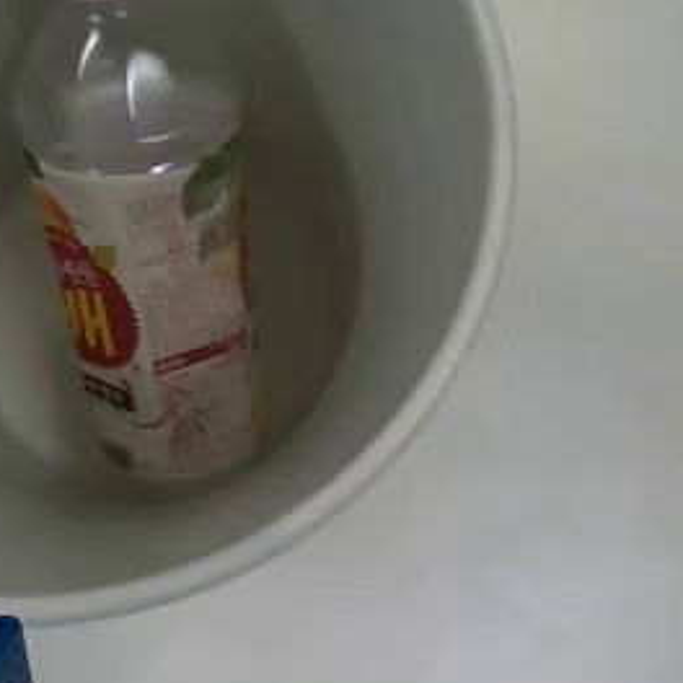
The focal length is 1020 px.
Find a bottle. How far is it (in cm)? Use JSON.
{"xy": [138, 179], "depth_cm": 29.9}
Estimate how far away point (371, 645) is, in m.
0.430
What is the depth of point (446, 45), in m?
0.245
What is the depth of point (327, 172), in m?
0.374
